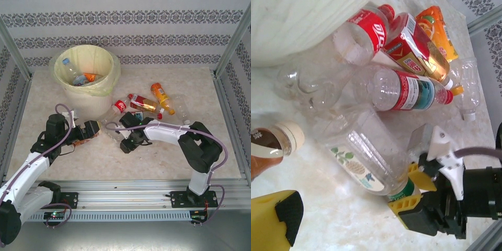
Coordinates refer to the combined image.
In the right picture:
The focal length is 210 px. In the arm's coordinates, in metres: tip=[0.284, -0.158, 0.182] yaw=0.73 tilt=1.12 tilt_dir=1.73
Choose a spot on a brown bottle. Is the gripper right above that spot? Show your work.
Brown bottle: at (262, 149)
Spot straight below the gripper: (274, 207)
Error right in the image ≈ -0.034 m
Error up in the image ≈ 0.043 m
Image right, in the arm's axes = (cos(yaw), sin(yaw)) = (cos(0.73), sin(0.73)) = (0.745, 0.667)
Image up, in the arm's axes = (-sin(yaw), cos(yaw)) = (-0.667, 0.745)
Move = error right * image right + error up * image up = -0.034 * (0.745, 0.667) + 0.043 * (-0.667, 0.745) = (-0.054, 0.009) m
Goal = tip + move = (0.284, -0.158) + (-0.054, 0.009) = (0.230, -0.149) m
Length of the move = sqrt((-0.054)^2 + 0.009^2) = 0.055 m
Lined up (within 0.02 m)? 0.055 >= 0.02, so no
